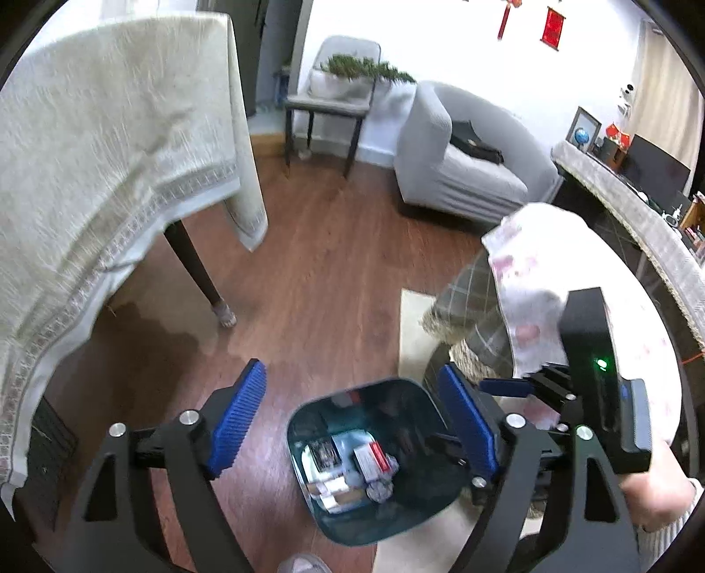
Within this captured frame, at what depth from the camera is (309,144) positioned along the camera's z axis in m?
1.52

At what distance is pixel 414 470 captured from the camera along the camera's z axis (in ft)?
1.45

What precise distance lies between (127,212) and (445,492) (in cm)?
57.0

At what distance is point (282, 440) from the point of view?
1.793ft

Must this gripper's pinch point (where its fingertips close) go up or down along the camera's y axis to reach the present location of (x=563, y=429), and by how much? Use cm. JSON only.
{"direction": "down", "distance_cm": 5.3}

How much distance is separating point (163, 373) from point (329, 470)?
0.49 m

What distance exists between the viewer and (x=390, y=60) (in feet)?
3.68

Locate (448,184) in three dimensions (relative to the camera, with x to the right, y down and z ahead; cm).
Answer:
(41.5, -45.3, 103.1)

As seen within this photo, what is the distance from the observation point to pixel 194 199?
0.32 m

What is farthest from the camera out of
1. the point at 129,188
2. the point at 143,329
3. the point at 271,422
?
the point at 143,329

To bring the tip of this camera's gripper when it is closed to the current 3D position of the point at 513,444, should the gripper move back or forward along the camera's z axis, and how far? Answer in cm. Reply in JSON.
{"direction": "back", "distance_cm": 6.9}

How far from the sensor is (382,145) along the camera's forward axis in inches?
60.49

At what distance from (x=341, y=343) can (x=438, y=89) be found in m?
1.35

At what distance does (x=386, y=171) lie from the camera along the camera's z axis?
5.152ft

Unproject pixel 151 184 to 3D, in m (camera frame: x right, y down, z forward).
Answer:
(-0.239, -0.128, 0.241)

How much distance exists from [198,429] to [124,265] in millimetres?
273

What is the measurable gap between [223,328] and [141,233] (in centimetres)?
50.0

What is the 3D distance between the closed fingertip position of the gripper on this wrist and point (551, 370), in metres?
0.19

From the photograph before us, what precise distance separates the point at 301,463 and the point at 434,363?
1.249 ft

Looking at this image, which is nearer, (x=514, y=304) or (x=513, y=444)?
(x=513, y=444)

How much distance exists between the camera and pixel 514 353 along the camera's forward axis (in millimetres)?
270

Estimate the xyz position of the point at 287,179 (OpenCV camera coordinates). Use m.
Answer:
(-0.327, -0.587, 1.300)

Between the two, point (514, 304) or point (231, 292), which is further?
point (231, 292)

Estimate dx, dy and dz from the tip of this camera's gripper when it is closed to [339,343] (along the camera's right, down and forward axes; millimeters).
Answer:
(-29, 108, 618)

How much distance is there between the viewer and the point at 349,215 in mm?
1158

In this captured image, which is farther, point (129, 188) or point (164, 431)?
point (129, 188)

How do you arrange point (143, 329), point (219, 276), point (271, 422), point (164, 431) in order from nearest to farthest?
point (164, 431) < point (271, 422) < point (143, 329) < point (219, 276)
